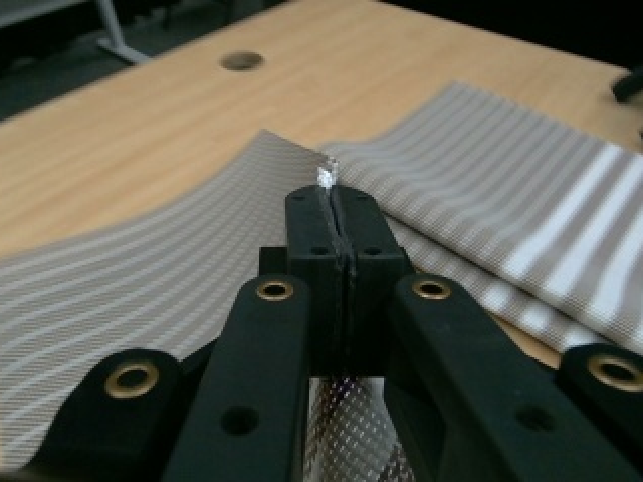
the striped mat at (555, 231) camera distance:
0.305 m
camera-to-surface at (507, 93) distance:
0.451 m
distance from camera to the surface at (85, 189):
0.335 m
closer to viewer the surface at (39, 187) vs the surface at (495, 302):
The surface at (495, 302)
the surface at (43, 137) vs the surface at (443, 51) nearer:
The surface at (43, 137)
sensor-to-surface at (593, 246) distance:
0.296 m
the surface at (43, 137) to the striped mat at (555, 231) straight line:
0.429 m
